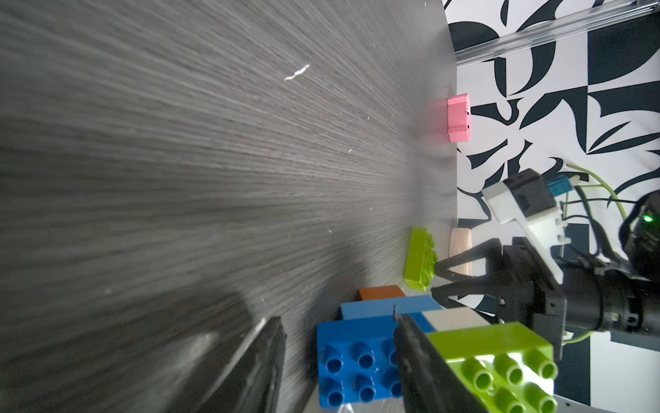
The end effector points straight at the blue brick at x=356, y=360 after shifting 10 mm to the right and 28 mm down.
